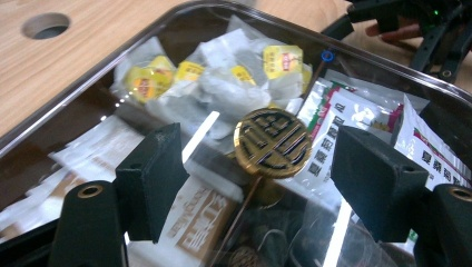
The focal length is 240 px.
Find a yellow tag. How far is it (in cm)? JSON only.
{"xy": [282, 56], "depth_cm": 20.4}
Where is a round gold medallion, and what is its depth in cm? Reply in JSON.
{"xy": [273, 141], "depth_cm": 10.1}
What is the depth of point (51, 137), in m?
0.148
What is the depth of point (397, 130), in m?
0.147
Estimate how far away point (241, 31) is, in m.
0.198
